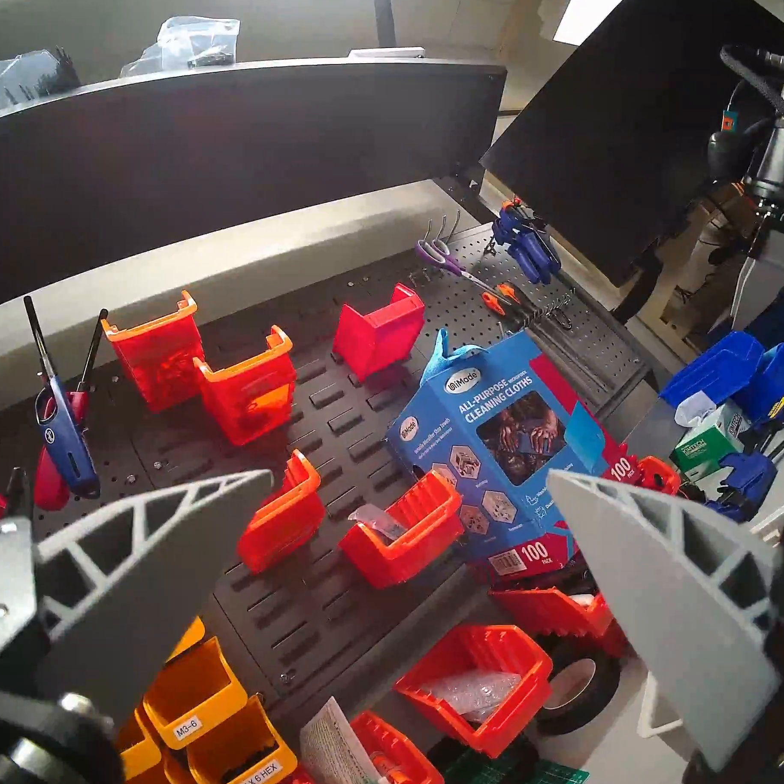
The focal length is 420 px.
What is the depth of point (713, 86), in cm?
61.6
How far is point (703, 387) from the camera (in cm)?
73.7
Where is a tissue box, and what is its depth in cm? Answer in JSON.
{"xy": [700, 452], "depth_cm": 70.6}
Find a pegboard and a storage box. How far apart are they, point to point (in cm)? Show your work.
Pegboard: at (303, 618), depth ≈ 46.6 cm
Storage box: at (486, 423), depth ≈ 45.1 cm
Gap in the image plane ≈ 31.5 cm
Depth gap = 46.6 - 45.1 = 1.5 cm
Distance = √(gap in the image plane² + depth gap²) = √(31.5² + 1.5²) = 31.5 cm
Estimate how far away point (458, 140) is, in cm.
98.7
